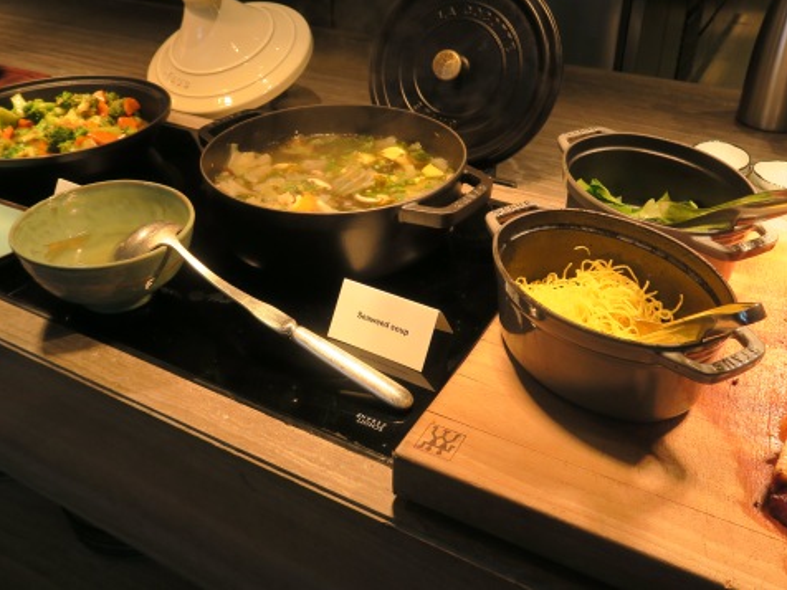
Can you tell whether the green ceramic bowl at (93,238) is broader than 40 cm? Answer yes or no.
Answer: No.
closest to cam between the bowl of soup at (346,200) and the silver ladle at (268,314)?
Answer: The silver ladle.
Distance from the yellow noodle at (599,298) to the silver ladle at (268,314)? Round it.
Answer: 28 cm.
